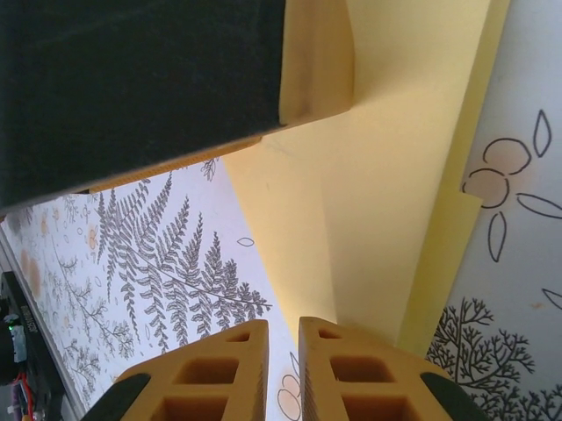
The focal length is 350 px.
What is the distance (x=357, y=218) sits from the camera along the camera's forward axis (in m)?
0.099

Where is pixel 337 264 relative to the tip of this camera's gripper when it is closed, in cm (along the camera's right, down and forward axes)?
(1.6, -1.8, 1.1)

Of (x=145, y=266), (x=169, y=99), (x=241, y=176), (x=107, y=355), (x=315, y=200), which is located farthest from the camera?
(x=107, y=355)

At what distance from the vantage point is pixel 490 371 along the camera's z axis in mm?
80

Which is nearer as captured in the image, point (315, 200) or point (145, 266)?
point (315, 200)

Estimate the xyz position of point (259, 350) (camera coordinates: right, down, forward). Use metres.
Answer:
(-0.005, 0.030, 0.073)

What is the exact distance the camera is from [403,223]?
8.9cm

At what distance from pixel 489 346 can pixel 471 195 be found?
0.116ft

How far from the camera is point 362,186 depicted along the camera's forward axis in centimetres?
9.7

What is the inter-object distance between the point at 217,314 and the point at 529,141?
12.5 centimetres

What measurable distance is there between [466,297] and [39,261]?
375mm

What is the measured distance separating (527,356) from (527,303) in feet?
0.039

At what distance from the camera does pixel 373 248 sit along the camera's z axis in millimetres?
96

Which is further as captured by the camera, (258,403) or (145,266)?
(145,266)

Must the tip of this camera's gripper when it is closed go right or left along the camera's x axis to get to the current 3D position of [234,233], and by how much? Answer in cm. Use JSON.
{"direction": "left", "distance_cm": 2.0}

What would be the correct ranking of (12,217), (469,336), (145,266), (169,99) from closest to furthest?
(169,99) < (469,336) < (145,266) < (12,217)

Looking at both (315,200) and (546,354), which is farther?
(315,200)

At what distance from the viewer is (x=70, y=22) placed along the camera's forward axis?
3.5 centimetres

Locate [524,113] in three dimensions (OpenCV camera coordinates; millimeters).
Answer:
(52, -21, 73)

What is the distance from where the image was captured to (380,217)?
3.68 inches

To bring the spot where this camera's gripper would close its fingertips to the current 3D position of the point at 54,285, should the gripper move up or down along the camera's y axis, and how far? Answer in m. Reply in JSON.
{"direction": "down", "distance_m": 0.032}

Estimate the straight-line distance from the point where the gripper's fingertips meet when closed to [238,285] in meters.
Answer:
0.048

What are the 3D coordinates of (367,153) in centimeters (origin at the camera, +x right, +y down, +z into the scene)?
(2.4, -1.5, 9.5)

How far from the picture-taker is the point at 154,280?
7.20 inches

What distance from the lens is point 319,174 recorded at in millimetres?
107
